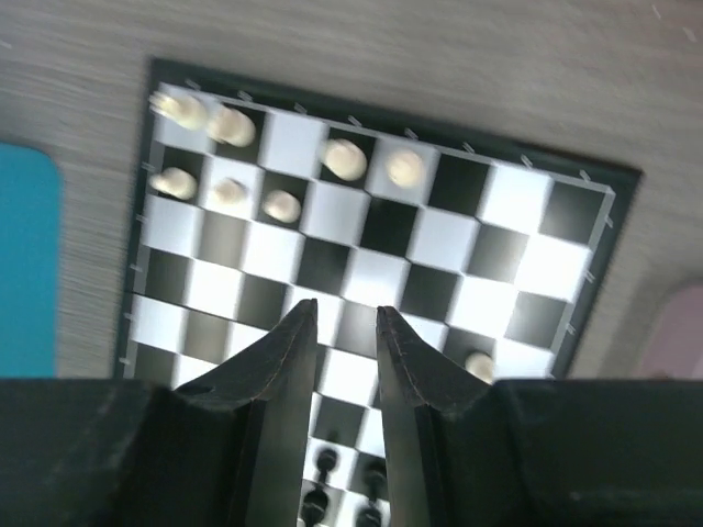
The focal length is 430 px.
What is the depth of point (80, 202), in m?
0.281
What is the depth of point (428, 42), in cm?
23.8
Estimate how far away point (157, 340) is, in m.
0.276
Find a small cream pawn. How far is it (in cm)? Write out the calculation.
Pixel: (279, 205)
Edge pixels: (266, 198), (299, 215)
Span in the image = sqrt((299 - 266)^2 + (215 - 198)^2) = 37 px
Physical span ≈ 2.2 cm
Depth = focal length * physical span / span in the image = 430 * 2.2 / 37 = 25.6 cm
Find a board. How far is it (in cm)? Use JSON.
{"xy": [489, 253], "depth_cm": 24.0}
